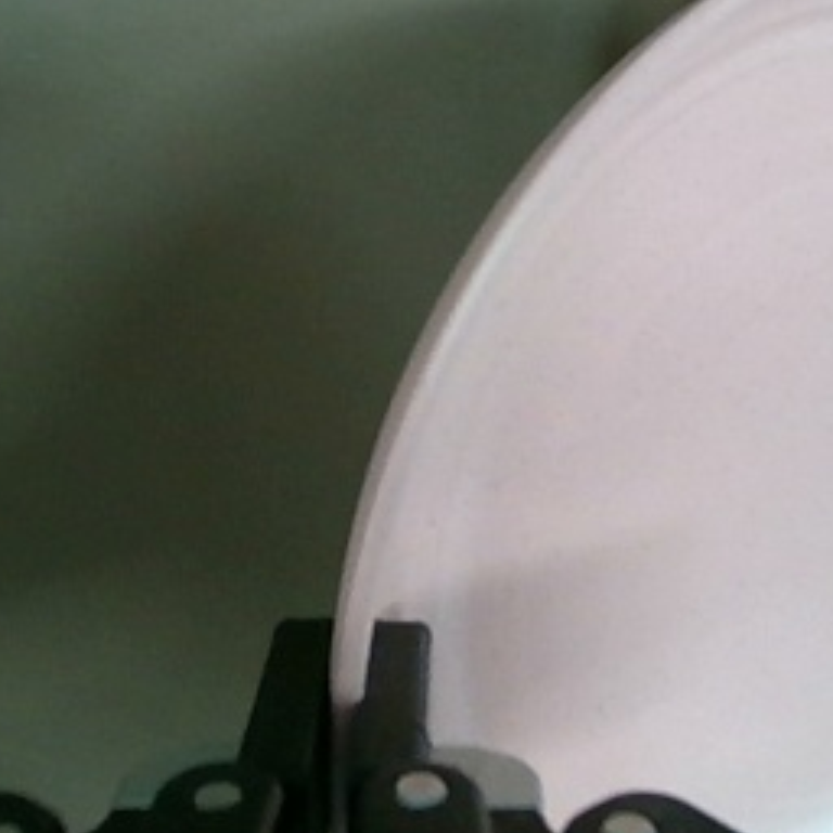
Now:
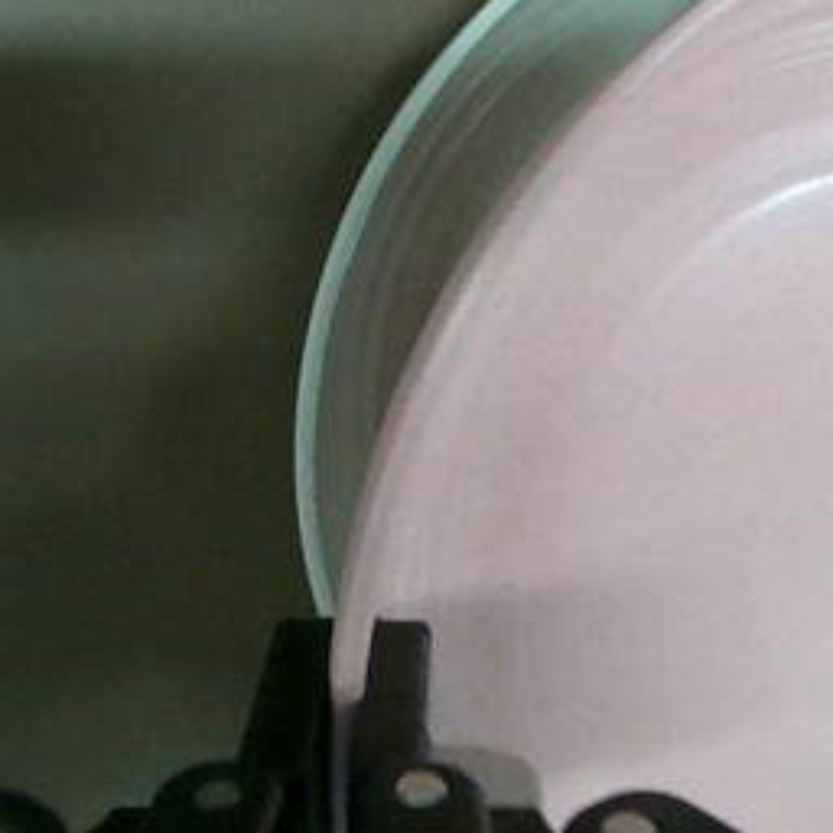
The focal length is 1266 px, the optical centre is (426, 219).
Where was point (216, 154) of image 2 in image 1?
out of view
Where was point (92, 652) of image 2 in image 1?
hidden
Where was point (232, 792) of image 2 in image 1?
on the gripper
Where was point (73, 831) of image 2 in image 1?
on the gripper
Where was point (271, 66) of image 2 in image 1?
out of view
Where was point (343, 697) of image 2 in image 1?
on the gripper
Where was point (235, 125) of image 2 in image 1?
out of view
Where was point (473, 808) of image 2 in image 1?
on the gripper
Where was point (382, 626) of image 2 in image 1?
on the gripper
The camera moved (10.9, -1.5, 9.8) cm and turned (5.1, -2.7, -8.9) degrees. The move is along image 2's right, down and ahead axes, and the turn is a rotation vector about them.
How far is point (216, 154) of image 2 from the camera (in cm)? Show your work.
Same point in image 1: out of view, so can't triangulate
Depth by eye ≈ 21.2 cm
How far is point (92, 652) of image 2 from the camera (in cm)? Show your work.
Same point in image 1: hidden, so can't triangulate
Depth by eye ≈ 22.2 cm
